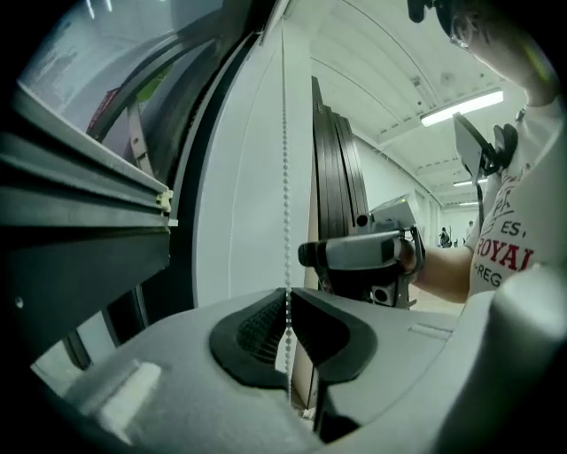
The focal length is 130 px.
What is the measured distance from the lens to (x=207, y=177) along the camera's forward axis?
0.241 meters

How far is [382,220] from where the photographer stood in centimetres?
16.1

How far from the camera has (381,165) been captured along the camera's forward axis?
2.066 metres

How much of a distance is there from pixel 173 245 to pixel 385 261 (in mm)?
296

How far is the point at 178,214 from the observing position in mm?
196

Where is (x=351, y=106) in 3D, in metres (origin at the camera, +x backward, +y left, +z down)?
(-1.379, -0.914, -1.635)

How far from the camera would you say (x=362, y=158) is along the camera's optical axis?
6.149ft

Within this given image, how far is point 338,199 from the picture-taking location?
1.803 feet

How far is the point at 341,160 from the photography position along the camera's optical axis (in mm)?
575

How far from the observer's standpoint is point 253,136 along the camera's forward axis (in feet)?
0.900

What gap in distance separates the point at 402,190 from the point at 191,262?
355.8 cm

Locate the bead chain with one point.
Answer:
[285,176]

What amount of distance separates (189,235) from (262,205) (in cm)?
15.4

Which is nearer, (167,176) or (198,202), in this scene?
(167,176)

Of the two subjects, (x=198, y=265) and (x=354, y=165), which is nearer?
(x=198, y=265)

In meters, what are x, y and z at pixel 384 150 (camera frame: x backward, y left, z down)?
(-1.994, -1.890, -1.413)

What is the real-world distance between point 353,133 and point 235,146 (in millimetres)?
2234

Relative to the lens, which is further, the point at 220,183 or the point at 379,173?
the point at 379,173
